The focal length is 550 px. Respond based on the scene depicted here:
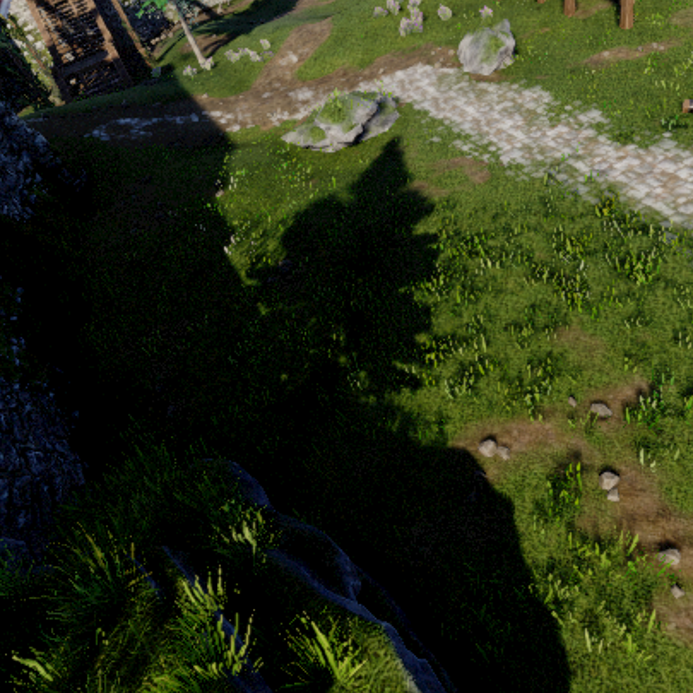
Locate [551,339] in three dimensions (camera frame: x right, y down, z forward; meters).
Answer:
(4.11, -0.16, 10.72)

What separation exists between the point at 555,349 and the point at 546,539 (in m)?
3.79

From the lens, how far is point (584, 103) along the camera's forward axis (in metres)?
16.2

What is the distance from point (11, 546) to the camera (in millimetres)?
7015

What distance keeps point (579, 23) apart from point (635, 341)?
1598 cm

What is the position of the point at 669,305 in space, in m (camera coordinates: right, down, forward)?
(6.34, -0.82, 10.39)

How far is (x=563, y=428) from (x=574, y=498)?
129cm

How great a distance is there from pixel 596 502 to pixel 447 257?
6909 millimetres

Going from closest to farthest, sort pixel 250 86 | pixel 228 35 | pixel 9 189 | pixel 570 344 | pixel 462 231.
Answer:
pixel 570 344
pixel 462 231
pixel 9 189
pixel 250 86
pixel 228 35

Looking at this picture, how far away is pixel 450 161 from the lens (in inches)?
643

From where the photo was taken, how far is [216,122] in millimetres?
22733

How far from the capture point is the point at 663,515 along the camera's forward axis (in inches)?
314

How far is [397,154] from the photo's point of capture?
17.6 metres

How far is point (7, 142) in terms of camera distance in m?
16.6

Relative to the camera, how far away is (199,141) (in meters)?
21.6

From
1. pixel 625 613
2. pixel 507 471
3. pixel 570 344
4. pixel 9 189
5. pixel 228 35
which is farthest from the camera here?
pixel 228 35

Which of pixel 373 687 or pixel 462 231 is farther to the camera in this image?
pixel 462 231

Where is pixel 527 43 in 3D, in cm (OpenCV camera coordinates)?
(704, -1171, 2028)

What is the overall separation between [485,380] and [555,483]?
95.9 inches

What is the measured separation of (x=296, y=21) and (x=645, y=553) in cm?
3061

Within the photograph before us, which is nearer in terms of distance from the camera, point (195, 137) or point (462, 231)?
point (462, 231)

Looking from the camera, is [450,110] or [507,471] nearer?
[507,471]

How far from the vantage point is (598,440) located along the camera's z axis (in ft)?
29.7
